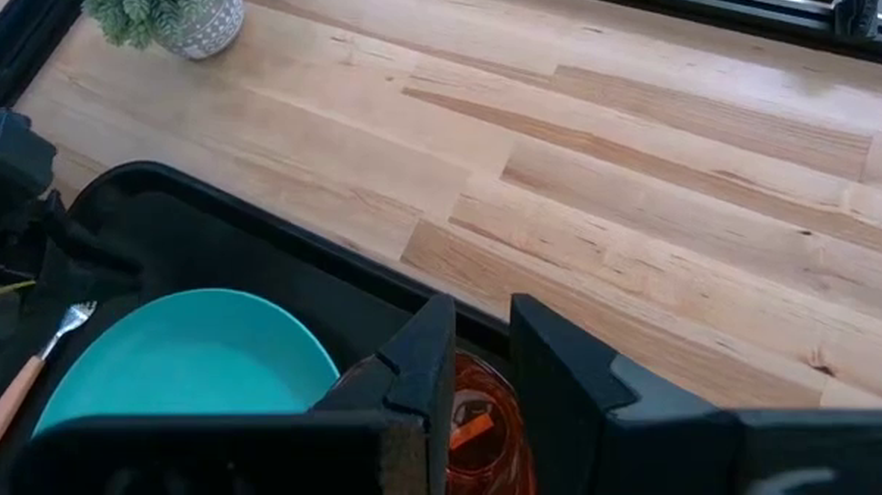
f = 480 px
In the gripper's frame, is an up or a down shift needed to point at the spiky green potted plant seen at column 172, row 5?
Up
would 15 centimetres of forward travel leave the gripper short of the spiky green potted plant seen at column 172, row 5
Yes
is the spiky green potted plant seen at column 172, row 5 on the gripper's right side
No
